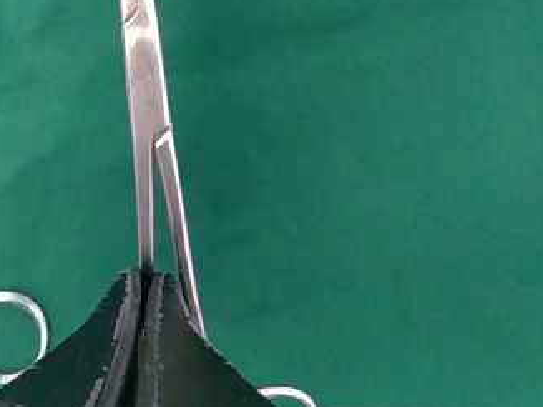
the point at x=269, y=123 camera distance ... 203 mm.
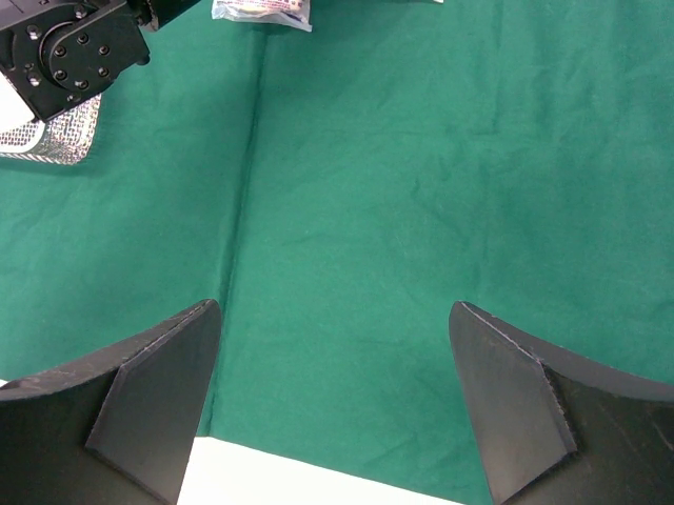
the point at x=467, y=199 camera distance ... 341 mm.
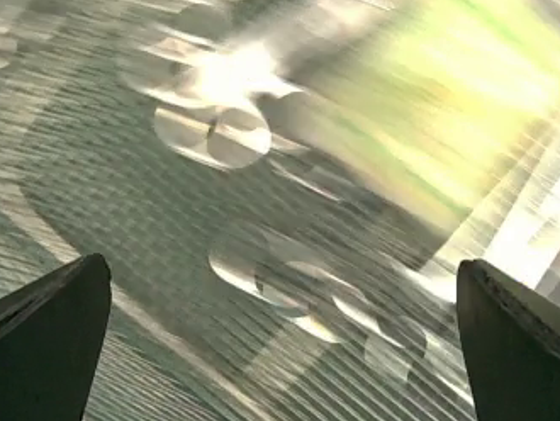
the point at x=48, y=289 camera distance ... 121 mm.
